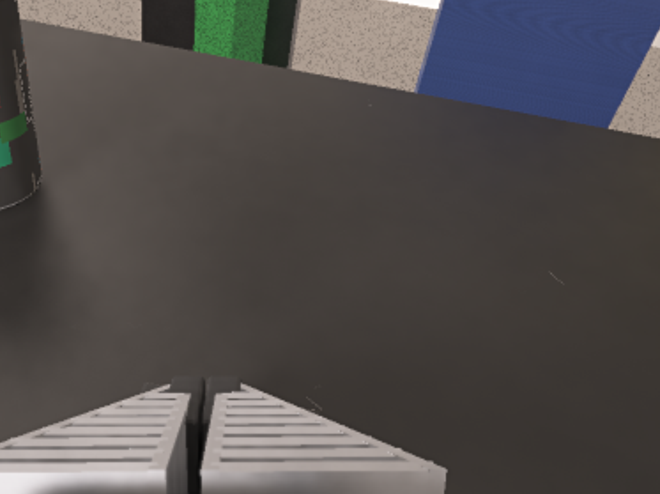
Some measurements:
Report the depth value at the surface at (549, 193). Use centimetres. 44.2 centimeters
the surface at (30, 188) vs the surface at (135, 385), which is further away The surface at (30, 188)
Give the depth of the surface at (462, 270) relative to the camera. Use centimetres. 34.6 centimeters
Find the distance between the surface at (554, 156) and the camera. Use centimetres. 49.6 centimeters
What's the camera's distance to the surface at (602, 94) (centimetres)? 160.6 centimeters
